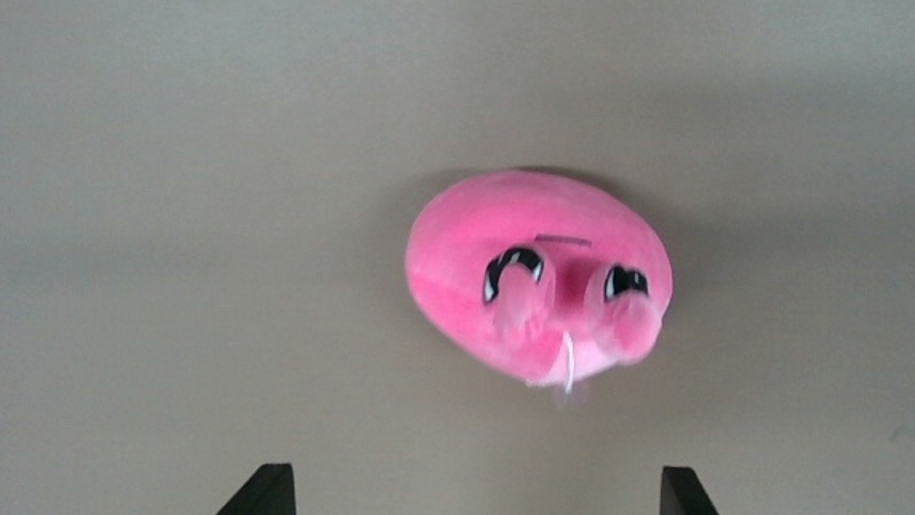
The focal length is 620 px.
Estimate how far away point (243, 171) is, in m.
0.50
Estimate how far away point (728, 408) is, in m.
0.57
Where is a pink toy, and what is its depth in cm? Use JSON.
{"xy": [535, 269], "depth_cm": 33.8}
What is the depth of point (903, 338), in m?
0.55
